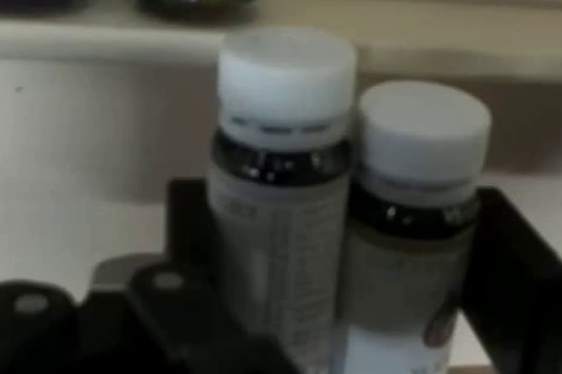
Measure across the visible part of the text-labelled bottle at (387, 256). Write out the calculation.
Physical size ~ 2.1 cm
Edge pixels: (343, 251), (466, 265)
Size in pixels = sqrt((466 - 343)**2 + (265 - 251)**2) = 124 px
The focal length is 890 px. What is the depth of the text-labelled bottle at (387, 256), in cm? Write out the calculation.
Depth = focal length * physical size / size in pixels = 890 * 2.1 / 124 = 15.1 cm
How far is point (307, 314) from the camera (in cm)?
15.5
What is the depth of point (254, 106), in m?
0.142
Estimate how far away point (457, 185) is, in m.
0.146
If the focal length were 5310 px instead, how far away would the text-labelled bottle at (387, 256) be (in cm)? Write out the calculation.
Depth = focal length * physical size / size in pixels = 5310 * 2.1 / 124 = 89.9 cm
